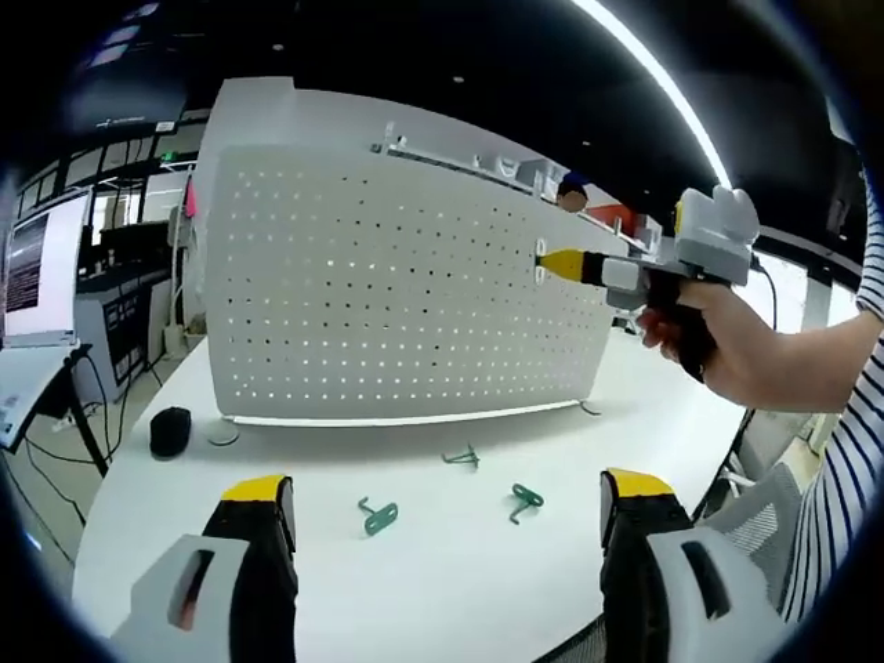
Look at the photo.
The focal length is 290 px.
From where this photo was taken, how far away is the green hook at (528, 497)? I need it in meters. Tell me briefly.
0.30 m or so.
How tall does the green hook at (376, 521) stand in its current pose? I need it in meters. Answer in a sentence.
It's 0.02 m tall.
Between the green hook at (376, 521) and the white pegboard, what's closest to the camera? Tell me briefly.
The green hook, by the look of it.
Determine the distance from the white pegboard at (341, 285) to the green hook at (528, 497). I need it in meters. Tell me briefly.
0.34 m
